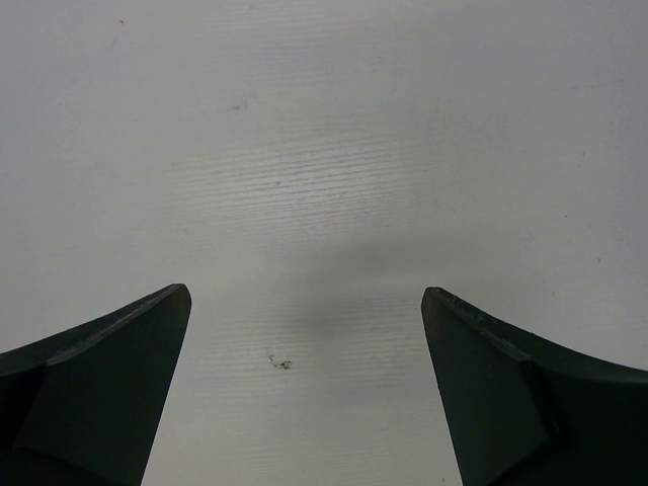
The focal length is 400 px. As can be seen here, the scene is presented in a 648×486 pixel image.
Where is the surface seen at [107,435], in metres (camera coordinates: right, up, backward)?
(-0.050, -0.044, -0.093)

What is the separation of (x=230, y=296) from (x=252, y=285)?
0.059 feet

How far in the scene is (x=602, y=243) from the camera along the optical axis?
27.1 cm

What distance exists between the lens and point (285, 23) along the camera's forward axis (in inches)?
10.59

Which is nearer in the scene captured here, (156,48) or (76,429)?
(76,429)

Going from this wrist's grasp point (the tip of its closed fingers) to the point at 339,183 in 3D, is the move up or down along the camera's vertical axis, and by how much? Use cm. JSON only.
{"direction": "up", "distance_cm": 6.2}

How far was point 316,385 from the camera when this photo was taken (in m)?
0.28

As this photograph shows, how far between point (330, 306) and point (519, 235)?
0.14 meters

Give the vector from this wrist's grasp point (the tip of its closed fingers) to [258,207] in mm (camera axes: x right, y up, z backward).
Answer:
(-37, 47, -128)

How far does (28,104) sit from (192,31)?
12.9 centimetres

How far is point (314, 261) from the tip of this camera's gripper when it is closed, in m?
0.13

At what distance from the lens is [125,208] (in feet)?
0.92

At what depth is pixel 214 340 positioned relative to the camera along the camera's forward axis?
0.932ft

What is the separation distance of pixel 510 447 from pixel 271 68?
262 millimetres

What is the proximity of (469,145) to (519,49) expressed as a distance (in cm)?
7.3

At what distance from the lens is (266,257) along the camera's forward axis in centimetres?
27.9

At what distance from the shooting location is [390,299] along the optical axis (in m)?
0.28

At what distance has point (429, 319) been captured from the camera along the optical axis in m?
0.14

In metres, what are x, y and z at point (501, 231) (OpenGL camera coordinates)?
(0.126, 0.013, -0.273)

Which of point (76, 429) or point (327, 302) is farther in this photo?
point (327, 302)

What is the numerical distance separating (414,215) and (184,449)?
0.784ft

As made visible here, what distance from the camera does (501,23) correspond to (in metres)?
0.26

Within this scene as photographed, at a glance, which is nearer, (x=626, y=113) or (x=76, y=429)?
(x=76, y=429)

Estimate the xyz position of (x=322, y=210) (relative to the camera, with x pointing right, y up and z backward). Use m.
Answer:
(0.002, 0.027, -0.276)

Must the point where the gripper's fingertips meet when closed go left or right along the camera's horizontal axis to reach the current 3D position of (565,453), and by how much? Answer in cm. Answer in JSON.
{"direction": "right", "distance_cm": 4.8}
